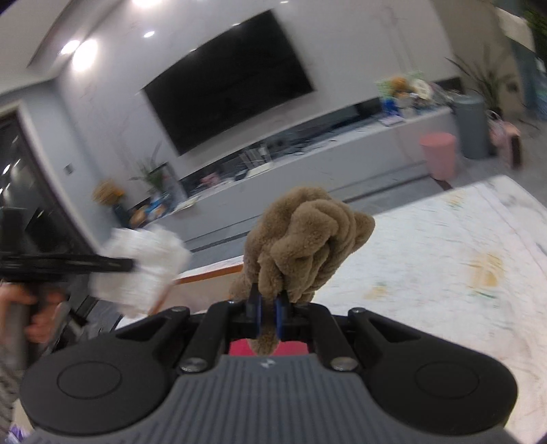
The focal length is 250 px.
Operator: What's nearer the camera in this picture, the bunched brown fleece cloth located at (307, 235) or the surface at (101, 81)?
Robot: The bunched brown fleece cloth located at (307, 235)
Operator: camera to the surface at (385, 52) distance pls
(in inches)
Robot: Approximately 52.8 in
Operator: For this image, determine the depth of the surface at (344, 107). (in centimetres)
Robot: Approximately 164.1 cm
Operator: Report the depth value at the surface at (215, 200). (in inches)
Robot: Approximately 76.4 in
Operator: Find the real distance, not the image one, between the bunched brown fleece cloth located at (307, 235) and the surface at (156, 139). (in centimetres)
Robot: Approximately 225.5 cm
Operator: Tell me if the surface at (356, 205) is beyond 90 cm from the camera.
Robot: Yes
